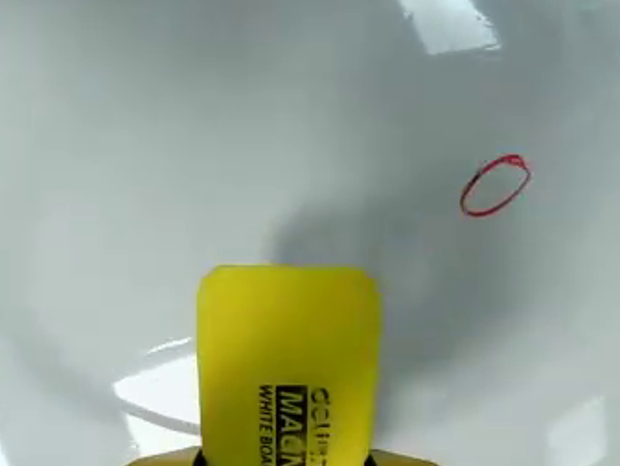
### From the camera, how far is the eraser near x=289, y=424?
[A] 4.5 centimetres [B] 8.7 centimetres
B

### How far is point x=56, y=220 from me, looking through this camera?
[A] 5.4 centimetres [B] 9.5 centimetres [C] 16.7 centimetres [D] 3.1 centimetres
C

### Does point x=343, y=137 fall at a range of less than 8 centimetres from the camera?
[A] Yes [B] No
B

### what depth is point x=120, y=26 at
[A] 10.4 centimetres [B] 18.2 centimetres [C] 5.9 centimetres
B

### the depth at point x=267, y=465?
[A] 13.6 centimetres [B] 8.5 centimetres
B

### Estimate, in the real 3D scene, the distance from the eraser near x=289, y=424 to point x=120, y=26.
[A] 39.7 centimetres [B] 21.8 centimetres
B

